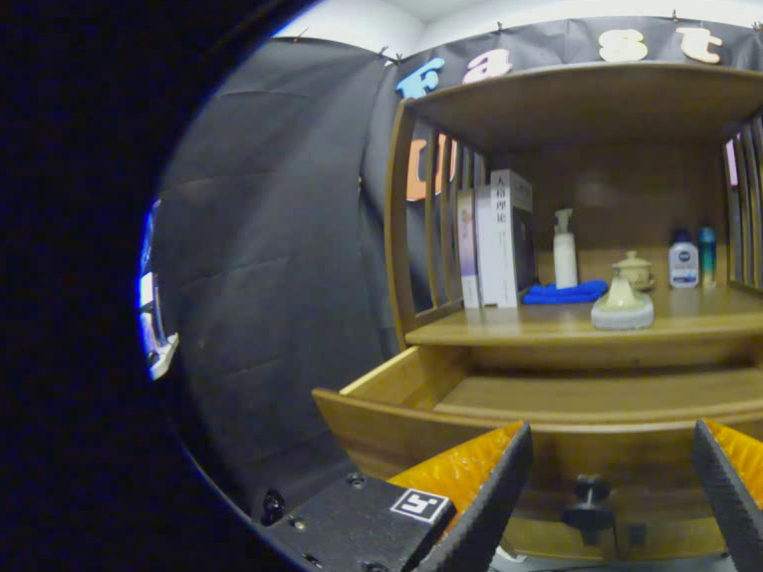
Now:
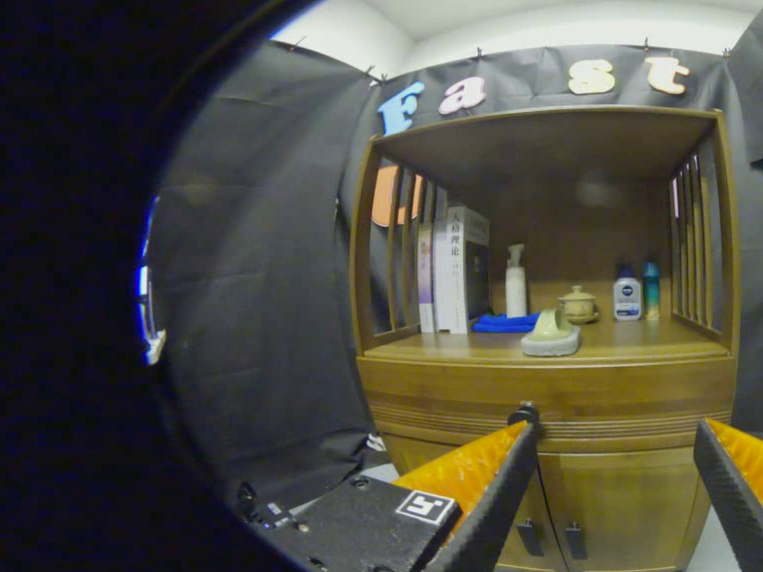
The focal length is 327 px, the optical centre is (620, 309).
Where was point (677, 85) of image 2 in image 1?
[712, 54]
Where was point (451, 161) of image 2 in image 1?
[492, 123]
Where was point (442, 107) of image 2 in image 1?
[467, 78]
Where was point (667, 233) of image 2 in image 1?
[723, 198]
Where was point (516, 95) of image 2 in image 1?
[545, 64]
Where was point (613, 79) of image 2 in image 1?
[645, 47]
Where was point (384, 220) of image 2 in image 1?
[419, 191]
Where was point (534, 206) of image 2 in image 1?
[581, 171]
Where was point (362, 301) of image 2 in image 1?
[399, 280]
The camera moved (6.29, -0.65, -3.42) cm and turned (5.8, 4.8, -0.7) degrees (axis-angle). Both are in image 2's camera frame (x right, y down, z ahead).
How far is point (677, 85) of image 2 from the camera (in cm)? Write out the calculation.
Same point in image 1: (712, 54)
Lens distortion: too large to triangulate
Estimated depth: about 102.8 cm
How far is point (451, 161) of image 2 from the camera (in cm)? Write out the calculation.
Same point in image 1: (492, 123)
Lens distortion: too large to triangulate
Estimated depth: about 49.4 cm
